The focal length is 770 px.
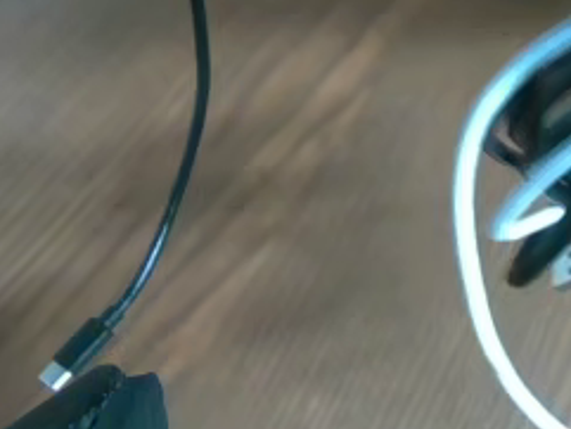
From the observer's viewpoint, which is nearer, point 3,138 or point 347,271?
point 347,271

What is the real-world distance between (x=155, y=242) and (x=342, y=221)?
8.8 centimetres

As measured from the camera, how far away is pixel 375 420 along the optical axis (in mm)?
340

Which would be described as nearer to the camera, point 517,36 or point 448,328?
point 448,328

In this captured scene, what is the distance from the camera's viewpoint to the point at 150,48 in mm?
422

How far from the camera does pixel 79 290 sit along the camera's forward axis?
1.190 feet

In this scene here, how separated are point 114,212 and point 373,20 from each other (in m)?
0.179

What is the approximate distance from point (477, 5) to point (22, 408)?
0.317 meters

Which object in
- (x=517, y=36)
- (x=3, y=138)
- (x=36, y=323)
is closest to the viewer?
(x=36, y=323)

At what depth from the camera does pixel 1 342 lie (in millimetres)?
352

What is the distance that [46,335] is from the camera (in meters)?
0.353

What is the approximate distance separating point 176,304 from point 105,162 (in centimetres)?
8.2

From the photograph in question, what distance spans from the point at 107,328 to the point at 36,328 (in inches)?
1.18

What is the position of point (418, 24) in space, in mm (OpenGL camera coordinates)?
(77, 110, -436)

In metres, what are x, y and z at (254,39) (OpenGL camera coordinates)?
(-0.016, 0.098, -0.428)

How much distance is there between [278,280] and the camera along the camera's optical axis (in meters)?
0.366

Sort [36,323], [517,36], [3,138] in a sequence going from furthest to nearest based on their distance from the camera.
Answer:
[517,36] > [3,138] > [36,323]

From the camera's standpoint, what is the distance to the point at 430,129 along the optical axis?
15.94 inches

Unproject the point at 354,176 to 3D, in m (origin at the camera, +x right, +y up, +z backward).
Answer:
(0.036, 0.020, -0.391)

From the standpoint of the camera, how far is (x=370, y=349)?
0.353m

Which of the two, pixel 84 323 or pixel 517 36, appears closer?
pixel 84 323

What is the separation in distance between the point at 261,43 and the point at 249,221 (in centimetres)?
10.8

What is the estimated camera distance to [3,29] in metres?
0.425
